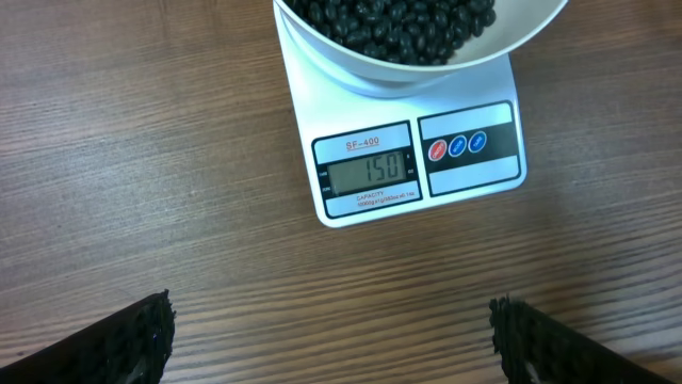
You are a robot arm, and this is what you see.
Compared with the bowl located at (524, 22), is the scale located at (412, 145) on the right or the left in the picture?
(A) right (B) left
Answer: (B) left
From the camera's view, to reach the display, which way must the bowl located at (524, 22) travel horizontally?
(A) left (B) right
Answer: (A) left
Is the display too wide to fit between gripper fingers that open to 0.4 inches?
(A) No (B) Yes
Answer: (B) Yes
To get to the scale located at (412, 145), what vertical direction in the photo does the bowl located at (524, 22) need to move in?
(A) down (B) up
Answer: (A) down
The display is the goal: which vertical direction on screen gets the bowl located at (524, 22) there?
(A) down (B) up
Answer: (A) down
